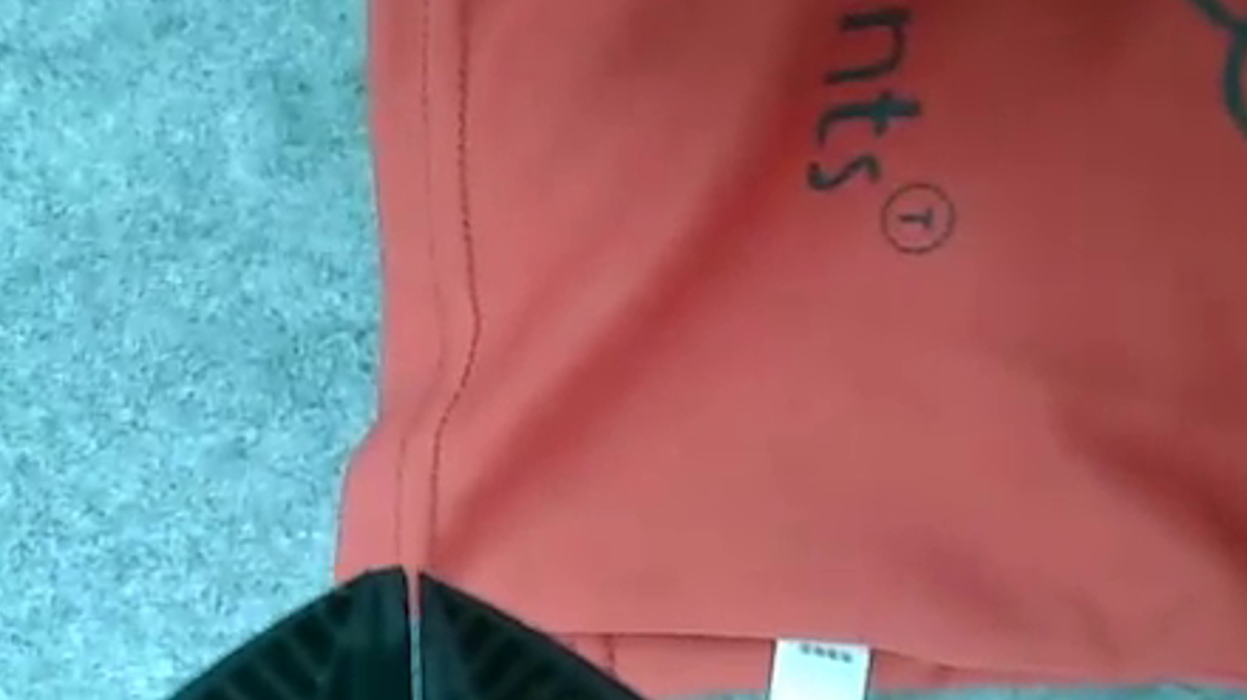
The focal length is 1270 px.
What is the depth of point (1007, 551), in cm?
19.5
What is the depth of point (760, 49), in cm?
18.6
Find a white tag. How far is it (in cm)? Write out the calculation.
Pixel: (817, 690)
Edges: (768, 678), (866, 694)
Span in the image = √((866 − 768)² + (694 − 678)²) = 99 px
Physical span ≈ 1.7 cm
Depth = focal length × physical span / span in the image = 1270 × 1.7 / 99 = 21.8 cm
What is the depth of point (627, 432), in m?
0.204
